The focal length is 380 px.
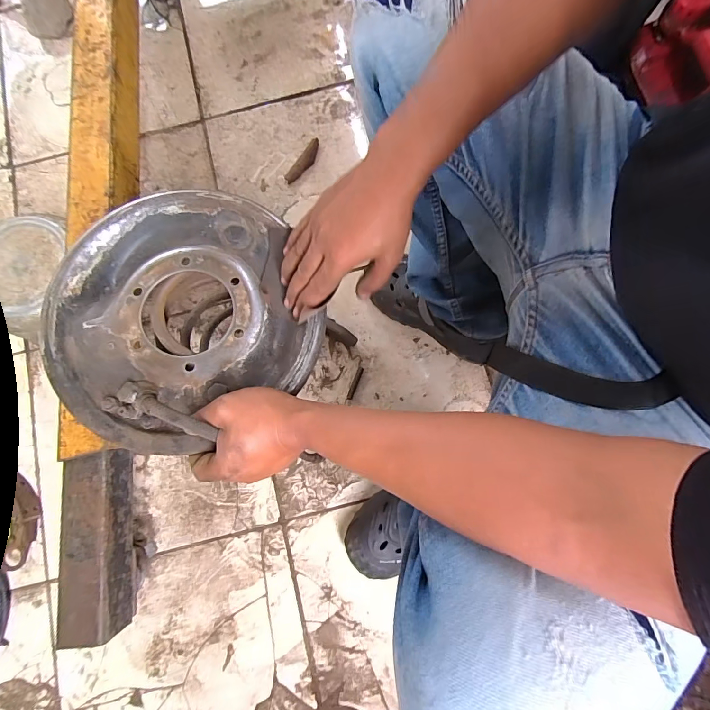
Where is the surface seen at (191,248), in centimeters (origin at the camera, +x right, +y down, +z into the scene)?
(-17.3, -11.2, 40.0)

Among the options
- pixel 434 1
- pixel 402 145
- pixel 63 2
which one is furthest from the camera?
pixel 63 2

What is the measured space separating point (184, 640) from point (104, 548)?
0.802 ft

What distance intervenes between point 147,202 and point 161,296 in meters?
0.10

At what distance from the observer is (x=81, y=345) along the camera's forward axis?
0.37 m

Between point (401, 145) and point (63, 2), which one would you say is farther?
point (63, 2)

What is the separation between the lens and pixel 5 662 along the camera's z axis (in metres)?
0.59

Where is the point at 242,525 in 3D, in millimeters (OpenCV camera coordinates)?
(-188, 285, 632)

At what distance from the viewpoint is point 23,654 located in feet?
1.95

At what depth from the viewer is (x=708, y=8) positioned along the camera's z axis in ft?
1.43

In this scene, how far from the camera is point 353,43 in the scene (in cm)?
39.1

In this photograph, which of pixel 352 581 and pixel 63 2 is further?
pixel 63 2

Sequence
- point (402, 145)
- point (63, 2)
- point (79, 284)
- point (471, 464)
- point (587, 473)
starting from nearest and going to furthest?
1. point (587, 473)
2. point (471, 464)
3. point (402, 145)
4. point (79, 284)
5. point (63, 2)

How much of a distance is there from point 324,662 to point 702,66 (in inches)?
37.49

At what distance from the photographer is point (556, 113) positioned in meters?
0.34

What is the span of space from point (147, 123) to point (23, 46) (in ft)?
1.08

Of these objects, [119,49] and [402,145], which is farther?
[119,49]

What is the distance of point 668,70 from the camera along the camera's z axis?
474mm

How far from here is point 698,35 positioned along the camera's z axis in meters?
0.44

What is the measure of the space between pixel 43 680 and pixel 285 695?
380 mm

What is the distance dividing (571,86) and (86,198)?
0.63 meters

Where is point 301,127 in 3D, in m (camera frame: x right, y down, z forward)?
(-0.108, -0.460, 0.767)

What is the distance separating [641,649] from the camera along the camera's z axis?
0.19m
